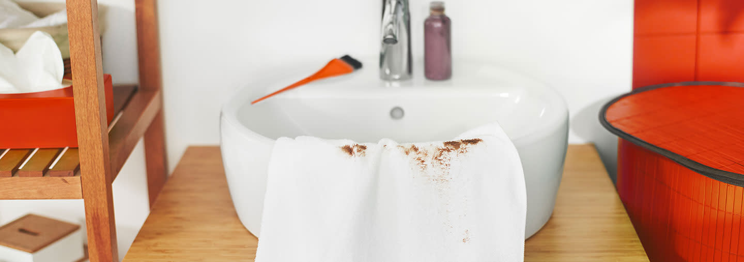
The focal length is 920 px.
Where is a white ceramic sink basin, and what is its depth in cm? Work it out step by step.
Position in the image: (417, 121)
Edges: (223, 128), (566, 118)
Span in the image = √((566 − 223)² + (128 − 118)²) = 343 px
Actual span ≈ 49.0 cm
Distance from the camera = focal length × actual span ÷ span in the image = 920 × 49.0 ÷ 343 = 131.4 cm
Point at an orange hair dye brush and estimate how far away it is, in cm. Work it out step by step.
Position in the image: (324, 73)
Edges: (251, 102), (358, 60)
Span in the image = √((358 − 251)² + (102 − 60)²) = 115 px
Actual span ≈ 17.2 cm
Distance from the camera = focal length × actual span ÷ span in the image = 920 × 17.2 ÷ 115 = 137.6 cm
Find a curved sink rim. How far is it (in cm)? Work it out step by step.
Position in the image: (411, 86)
Edges: (223, 107), (562, 99)
Span in the image = √((562 − 223)² + (107 − 99)²) = 339 px
Actual span ≈ 46.0 cm
Distance from the camera = focal length × actual span ÷ span in the image = 920 × 46.0 ÷ 339 = 124.8 cm
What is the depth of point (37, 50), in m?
1.158
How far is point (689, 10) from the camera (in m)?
1.357
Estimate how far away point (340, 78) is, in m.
1.361
